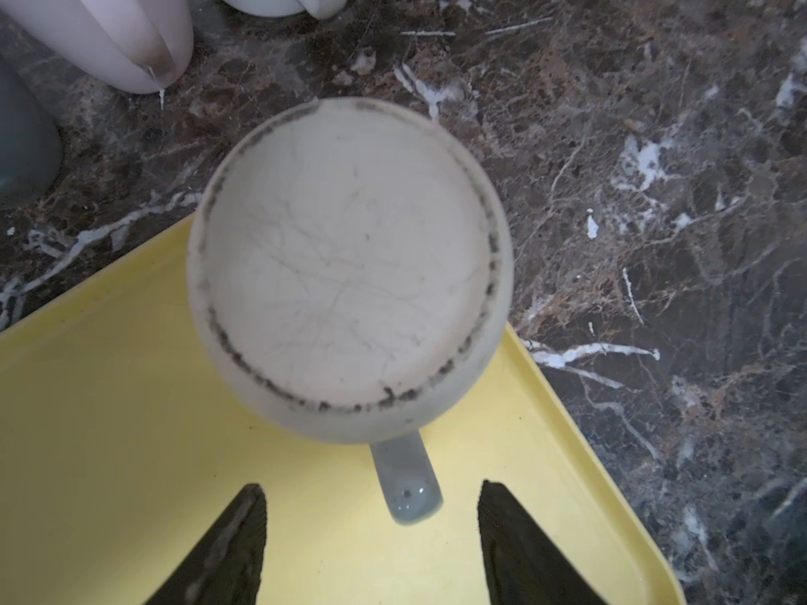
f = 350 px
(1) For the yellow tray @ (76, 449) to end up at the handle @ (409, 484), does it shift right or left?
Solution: right
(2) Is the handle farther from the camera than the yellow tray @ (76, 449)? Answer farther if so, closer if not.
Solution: closer
